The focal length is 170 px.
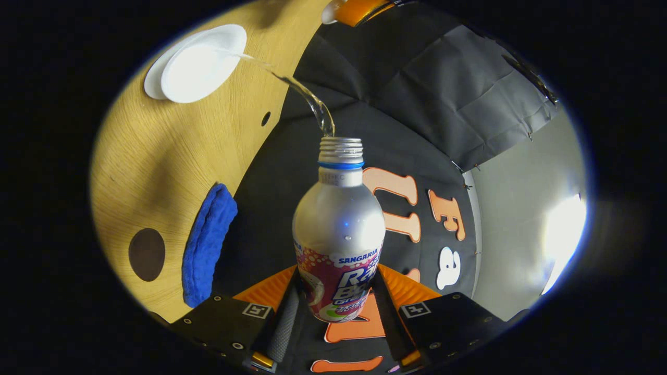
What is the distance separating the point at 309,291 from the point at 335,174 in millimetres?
96

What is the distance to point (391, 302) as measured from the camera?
0.07 meters

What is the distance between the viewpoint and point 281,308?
66 millimetres

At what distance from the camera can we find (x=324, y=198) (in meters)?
0.08

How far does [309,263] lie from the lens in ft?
0.28

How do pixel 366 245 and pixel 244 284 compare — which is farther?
pixel 244 284

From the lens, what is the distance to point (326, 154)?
0.273 feet

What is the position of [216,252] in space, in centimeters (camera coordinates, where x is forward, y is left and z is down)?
(33.4, 31.2, 18.2)

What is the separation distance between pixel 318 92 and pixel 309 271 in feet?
2.48

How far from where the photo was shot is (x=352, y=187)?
8.7cm

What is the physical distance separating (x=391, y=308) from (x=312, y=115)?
683 millimetres

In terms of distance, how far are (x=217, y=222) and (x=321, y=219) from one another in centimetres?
37.2

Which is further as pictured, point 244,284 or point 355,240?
point 244,284

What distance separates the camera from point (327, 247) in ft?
0.25

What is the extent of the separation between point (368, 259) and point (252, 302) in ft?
0.24

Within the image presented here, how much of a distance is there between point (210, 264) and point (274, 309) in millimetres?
399

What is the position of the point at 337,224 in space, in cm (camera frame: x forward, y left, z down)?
(7.7, -0.1, 1.7)

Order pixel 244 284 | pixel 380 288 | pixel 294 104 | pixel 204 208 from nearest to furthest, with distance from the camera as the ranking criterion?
pixel 380 288, pixel 204 208, pixel 244 284, pixel 294 104

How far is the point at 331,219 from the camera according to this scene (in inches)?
3.08

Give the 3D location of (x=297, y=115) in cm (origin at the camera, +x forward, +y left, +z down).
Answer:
(58.8, 14.9, -34.1)

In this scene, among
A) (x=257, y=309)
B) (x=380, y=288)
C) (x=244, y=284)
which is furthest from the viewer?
(x=244, y=284)

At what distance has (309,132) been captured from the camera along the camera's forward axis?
0.60m
